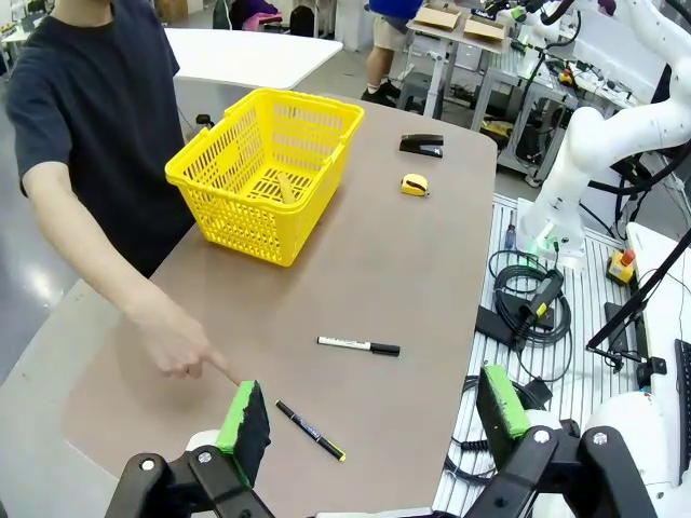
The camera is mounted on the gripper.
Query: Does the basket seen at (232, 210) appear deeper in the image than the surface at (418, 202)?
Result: No.
